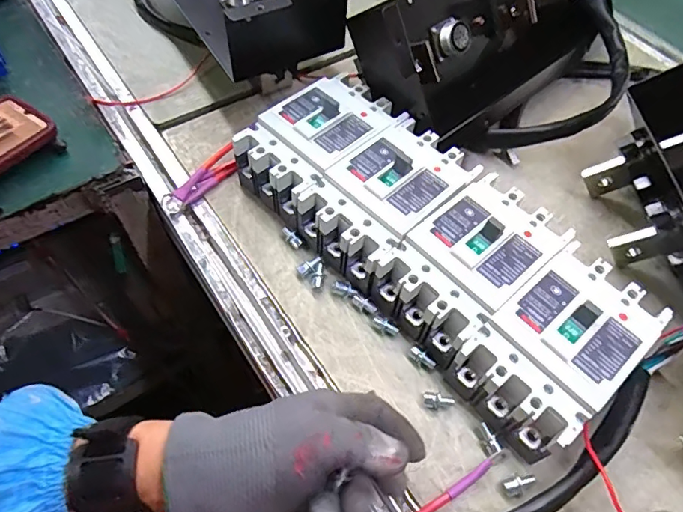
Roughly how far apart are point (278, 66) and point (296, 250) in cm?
20.5

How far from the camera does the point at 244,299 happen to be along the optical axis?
0.450m

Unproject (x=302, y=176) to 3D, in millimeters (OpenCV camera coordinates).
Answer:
(-35, -71, 441)

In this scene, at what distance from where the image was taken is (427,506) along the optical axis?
352 millimetres

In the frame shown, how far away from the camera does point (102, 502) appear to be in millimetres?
270

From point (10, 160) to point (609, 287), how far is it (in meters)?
0.531

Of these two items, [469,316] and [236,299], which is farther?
[236,299]

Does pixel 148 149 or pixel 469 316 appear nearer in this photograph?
pixel 469 316

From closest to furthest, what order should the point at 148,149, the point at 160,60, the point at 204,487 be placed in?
the point at 204,487
the point at 148,149
the point at 160,60

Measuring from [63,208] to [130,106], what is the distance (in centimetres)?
15.1

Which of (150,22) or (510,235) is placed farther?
(150,22)

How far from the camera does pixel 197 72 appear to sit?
1.937 feet

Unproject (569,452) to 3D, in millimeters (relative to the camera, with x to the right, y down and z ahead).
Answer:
(168, 145, 367)

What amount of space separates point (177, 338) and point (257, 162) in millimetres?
440

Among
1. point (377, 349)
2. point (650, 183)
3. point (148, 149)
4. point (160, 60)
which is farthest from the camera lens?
point (160, 60)

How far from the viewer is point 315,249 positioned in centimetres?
45.9

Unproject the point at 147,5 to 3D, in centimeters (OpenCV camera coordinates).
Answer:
(-24.7, -31.9, 63.4)

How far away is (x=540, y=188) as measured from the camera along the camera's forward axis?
1.730 ft

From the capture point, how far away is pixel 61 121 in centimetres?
51.2

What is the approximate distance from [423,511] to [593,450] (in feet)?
0.408

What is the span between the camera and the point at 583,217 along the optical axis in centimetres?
50.7

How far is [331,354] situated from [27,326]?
0.624m

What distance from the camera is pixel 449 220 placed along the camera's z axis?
1.349ft
